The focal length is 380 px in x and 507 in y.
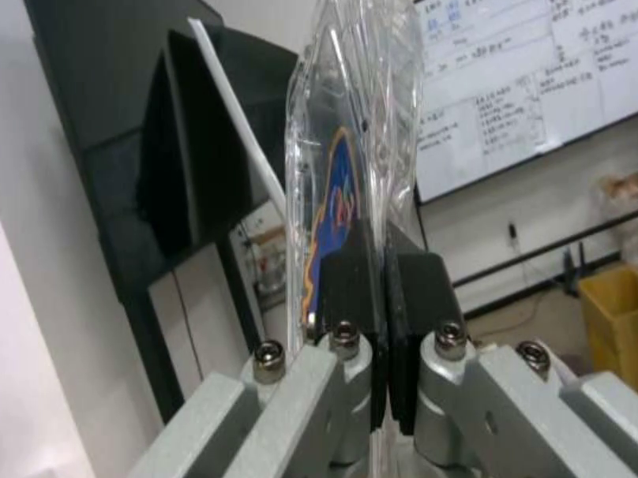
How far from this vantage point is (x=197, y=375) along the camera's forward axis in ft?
3.614

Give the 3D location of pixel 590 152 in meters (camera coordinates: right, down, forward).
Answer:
(1.912, -0.457, 2.562)

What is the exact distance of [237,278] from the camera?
1.348m

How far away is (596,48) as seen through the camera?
6.976 feet

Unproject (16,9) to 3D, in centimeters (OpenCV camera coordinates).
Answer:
(-62.0, -35.4, 80.9)

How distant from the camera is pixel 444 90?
2255mm

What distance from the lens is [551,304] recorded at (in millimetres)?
2510

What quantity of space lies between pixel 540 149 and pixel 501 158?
23.9 cm

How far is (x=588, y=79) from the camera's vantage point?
2160 mm

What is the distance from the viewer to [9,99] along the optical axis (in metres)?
0.750

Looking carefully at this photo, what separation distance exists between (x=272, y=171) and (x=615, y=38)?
225.0 centimetres

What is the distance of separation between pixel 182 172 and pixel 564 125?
226.4 cm

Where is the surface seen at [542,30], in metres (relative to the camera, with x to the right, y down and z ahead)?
(1.314, -0.921, 2.141)

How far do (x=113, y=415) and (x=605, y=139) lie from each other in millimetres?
3075

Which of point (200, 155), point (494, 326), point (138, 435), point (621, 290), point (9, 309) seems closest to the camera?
point (9, 309)

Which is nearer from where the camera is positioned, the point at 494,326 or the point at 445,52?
the point at 445,52

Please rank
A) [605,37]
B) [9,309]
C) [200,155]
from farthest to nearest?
[605,37]
[200,155]
[9,309]

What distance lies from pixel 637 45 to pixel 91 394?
2.885 metres

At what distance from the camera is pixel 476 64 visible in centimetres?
221.3

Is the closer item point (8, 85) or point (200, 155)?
point (8, 85)

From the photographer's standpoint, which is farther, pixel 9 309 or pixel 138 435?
pixel 138 435

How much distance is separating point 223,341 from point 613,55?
8.092 ft

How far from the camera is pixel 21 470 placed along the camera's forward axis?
0.755 m
